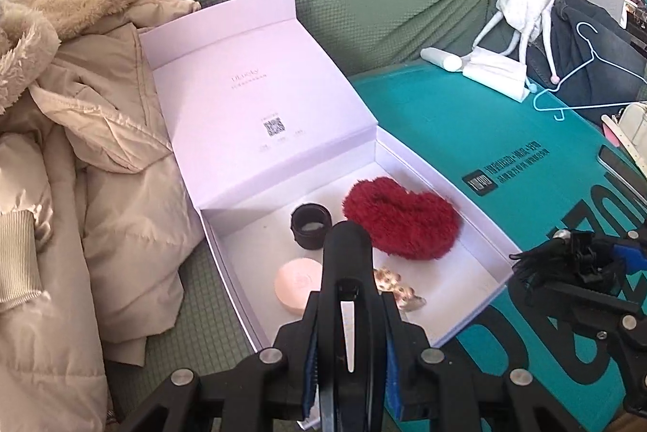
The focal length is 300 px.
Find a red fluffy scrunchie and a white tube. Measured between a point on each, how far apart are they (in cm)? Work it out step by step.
Red fluffy scrunchie: pixel (418, 227), depth ≈ 29.9 cm
White tube: pixel (439, 58), depth ≈ 60.9 cm
Difference in the image plane ≈ 42.2 cm
Depth difference = 60.9 - 29.9 = 31.0 cm
Distance = √(difference in the image plane² + depth difference²) = √(42.2² + 31.0²) = 52.4 cm
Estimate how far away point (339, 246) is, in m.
0.13
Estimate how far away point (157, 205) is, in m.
0.28
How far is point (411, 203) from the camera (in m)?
0.32
